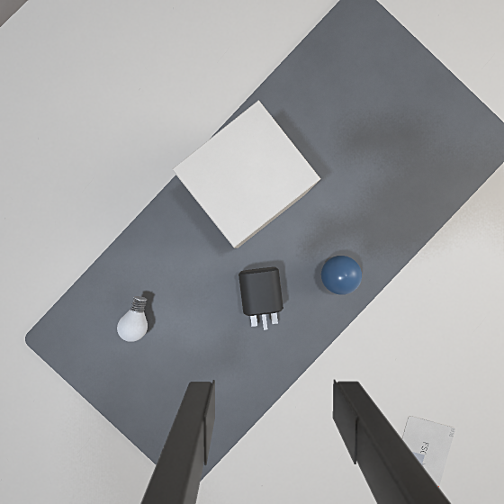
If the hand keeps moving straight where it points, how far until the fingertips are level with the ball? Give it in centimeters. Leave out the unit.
18.0
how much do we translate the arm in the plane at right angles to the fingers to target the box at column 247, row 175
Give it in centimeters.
left by 1.1 / up by 11.3
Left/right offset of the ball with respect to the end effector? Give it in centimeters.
right by 8.1
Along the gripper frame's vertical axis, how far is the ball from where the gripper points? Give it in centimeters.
up by 2.5
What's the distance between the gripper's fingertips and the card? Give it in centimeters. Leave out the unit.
33.3
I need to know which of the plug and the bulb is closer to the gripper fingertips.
plug
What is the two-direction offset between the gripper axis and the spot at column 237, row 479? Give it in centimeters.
left by 2.2 / down by 20.9
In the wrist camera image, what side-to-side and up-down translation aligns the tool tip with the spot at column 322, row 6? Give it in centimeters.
right by 7.2 / up by 31.3
